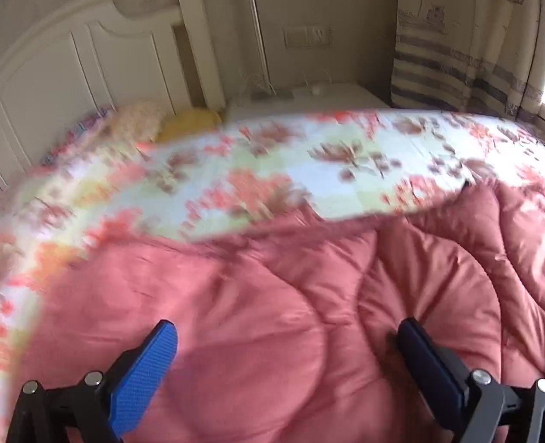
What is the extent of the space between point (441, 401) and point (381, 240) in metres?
0.086

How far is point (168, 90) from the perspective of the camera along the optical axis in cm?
85.8

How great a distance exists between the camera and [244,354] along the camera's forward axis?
0.312 ft

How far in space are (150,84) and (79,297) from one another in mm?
979

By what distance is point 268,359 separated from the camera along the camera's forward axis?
0.091 m

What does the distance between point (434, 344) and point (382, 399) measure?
1.10 inches

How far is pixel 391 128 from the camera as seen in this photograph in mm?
310

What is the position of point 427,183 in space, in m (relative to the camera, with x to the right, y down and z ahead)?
(0.151, -0.041, 0.227)

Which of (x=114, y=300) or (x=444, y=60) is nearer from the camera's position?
(x=114, y=300)

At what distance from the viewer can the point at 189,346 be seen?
10.3 centimetres

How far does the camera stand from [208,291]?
126 mm

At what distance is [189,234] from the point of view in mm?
221

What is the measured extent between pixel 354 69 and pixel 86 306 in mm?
1101

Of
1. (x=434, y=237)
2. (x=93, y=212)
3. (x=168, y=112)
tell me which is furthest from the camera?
(x=168, y=112)

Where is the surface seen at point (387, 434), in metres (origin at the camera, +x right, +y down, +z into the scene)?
(0.039, 0.072, 0.063)

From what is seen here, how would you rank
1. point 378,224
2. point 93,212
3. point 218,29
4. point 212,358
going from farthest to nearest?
point 218,29 → point 93,212 → point 378,224 → point 212,358

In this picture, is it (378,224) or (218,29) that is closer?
(378,224)

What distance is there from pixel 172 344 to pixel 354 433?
0.267 feet

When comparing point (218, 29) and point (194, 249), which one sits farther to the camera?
point (218, 29)

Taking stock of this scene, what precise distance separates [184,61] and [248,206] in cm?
85.4

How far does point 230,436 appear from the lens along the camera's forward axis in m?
0.069

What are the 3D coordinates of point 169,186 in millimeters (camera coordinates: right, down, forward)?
(-115, -41, 282)

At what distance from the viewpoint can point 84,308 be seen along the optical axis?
103mm
